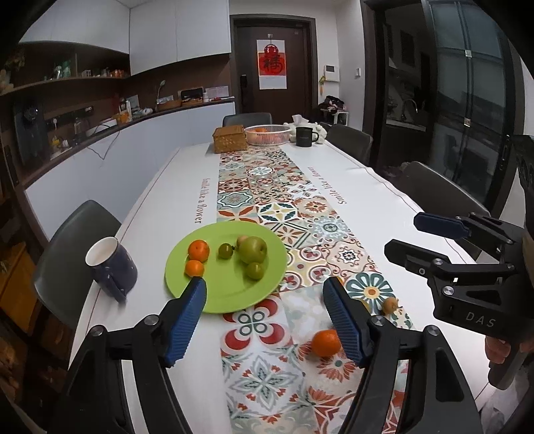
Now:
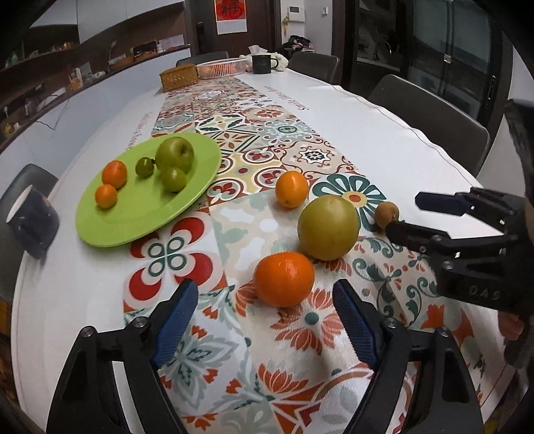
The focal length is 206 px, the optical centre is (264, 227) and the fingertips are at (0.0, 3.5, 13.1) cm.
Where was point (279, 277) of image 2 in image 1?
[324, 341]
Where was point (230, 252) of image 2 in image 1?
[295, 325]
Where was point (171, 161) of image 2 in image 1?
[253, 257]
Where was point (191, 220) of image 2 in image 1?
[268, 301]
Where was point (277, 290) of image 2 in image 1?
[322, 347]
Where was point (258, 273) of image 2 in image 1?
[314, 339]
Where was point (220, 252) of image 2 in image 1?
[289, 324]
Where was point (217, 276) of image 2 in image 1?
[287, 338]
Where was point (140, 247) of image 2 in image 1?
[231, 315]
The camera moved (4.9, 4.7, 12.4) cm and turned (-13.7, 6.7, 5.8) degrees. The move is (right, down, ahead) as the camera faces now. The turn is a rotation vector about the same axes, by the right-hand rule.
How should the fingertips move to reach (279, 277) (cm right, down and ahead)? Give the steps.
Same point in image 1: (324, 341)
Lens distortion: too large to triangulate
Depth ≈ 11.8 cm
Right of the camera = (x - centre x) · depth / focal length = (279 - 264) · 11.8 / 206 = 0.9 cm
Down from the camera = (y - centre y) · depth / focal length = (277 - 227) · 11.8 / 206 = 2.9 cm
From the fingertips = (right, down, depth) - fingertips = (0.9, 2.9, 11.8) - (0.0, 3.5, 13.1) = (0.9, -0.6, -1.3) cm
Would the fingertips close on that exact spot? yes
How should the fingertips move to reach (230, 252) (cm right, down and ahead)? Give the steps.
Same point in image 1: (295, 325)
Lens distortion: too large to triangulate
Depth ≈ 17.1 cm
Right of the camera = (x - centre x) · depth / focal length = (230 - 264) · 17.1 / 206 = -2.8 cm
Down from the camera = (y - centre y) · depth / focal length = (252 - 227) · 17.1 / 206 = 2.1 cm
From the fingertips = (right, down, depth) - fingertips = (-2.8, 2.1, 17.1) - (0.0, 3.5, 13.1) = (-2.8, -1.4, 4.0) cm
Would the fingertips close on that exact spot? no
